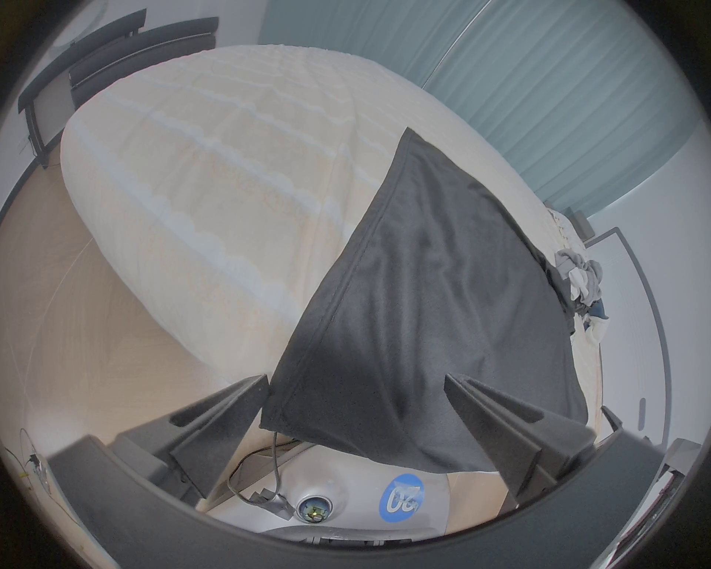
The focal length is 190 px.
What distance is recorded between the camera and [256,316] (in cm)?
10.3

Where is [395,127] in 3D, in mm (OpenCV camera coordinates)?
(69, -268, 268)

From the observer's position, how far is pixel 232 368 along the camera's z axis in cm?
9.8

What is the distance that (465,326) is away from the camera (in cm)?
14.9

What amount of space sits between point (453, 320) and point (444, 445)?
9.9cm

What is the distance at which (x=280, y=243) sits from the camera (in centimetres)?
12.0

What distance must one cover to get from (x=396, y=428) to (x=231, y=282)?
13.5 cm

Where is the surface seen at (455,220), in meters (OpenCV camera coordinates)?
(0.118, -0.075, 0.205)

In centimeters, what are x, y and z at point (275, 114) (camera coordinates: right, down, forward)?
(-9.0, -19.3, 16.5)

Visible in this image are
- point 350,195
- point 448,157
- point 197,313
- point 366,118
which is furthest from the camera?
point 448,157

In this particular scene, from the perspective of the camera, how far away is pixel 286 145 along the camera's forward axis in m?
0.153

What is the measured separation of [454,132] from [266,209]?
2.203 ft

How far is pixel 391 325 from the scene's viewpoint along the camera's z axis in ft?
0.402

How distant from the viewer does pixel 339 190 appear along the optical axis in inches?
6.01

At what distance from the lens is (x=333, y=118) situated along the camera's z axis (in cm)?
20.0

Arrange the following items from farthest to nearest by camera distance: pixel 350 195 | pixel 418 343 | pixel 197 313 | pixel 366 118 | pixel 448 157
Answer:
pixel 448 157, pixel 366 118, pixel 350 195, pixel 418 343, pixel 197 313

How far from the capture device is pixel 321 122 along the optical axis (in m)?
0.186

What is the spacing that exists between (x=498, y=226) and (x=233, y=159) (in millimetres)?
377

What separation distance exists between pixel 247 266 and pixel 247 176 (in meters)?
0.078

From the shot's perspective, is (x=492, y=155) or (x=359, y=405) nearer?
(x=359, y=405)

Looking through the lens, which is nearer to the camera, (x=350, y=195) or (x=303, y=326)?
(x=303, y=326)

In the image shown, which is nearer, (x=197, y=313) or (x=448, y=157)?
(x=197, y=313)

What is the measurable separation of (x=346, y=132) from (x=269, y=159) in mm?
111
